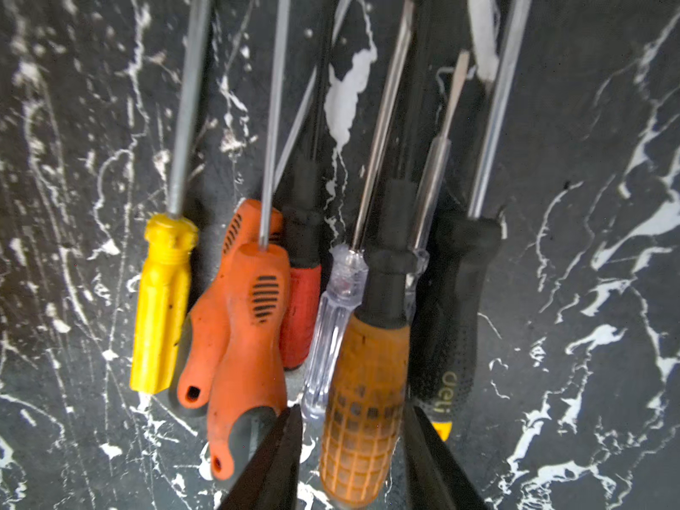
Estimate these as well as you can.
Input: Tell me the distance from the camera to the amber-handled screwdriver at (367, 398). Give it in meters.
Output: 0.088
Input: How far does the yellow handle at (162, 305) sit from the amber-handled screwdriver at (367, 398)? Give it in meters.
Output: 0.079
Input: Please identify which of the surface at (281, 275) and the yellow handle at (162, 305) is nearest the camera.
Output: surface at (281, 275)
Input: How far away from the viewer does the surface at (151, 55) sit? Give it in meters.
Output: 0.097
Input: The surface at (238, 473) — depth? Give it in meters.
Output: 0.094
Input: Give me the range from the camera to the surface at (331, 475). Give it in meters.
Output: 0.097
Input: Verify: the surface at (179, 464) has smaller depth from the camera than the surface at (473, 328). Yes or no?
Output: no
